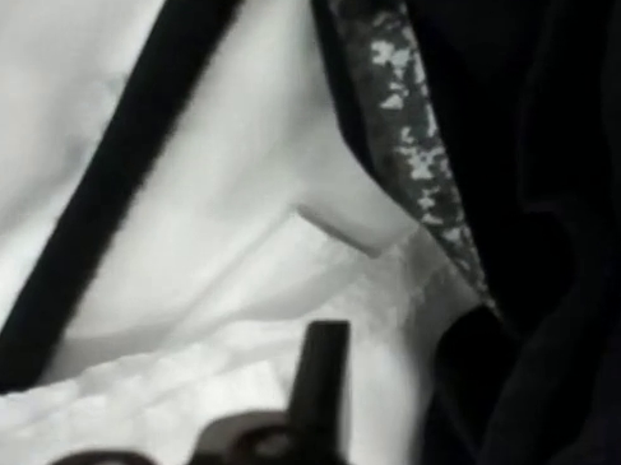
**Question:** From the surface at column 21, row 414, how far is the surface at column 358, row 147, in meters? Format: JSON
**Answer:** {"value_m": 0.089}

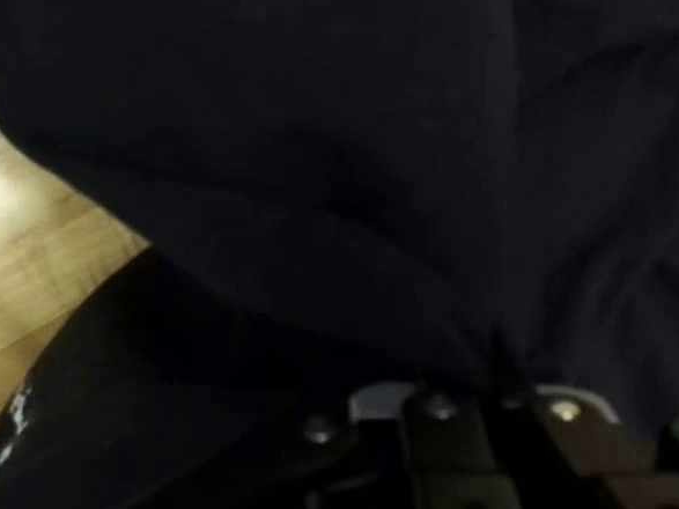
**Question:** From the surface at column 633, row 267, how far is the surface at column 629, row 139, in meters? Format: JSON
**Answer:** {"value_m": 0.054}

